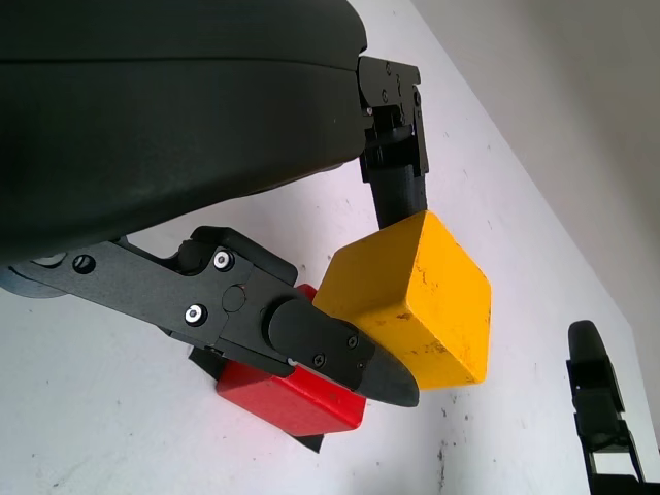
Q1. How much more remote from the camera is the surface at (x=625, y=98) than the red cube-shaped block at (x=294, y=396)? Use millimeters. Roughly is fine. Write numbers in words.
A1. Three hundred five millimetres.

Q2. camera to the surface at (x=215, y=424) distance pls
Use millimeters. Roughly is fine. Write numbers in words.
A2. One hundred seventy millimetres.

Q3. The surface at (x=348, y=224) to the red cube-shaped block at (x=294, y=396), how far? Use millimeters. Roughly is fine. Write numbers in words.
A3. One hundred thirty-six millimetres.

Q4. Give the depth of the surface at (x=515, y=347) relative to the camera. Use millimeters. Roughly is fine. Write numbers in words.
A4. Three hundred eighty-nine millimetres.

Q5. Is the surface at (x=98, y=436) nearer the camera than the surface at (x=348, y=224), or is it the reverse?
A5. The surface at (x=98, y=436).

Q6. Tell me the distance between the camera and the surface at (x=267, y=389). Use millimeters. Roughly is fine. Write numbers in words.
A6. One hundred fifty-three millimetres.

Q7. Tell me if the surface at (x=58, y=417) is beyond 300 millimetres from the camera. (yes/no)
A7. No.

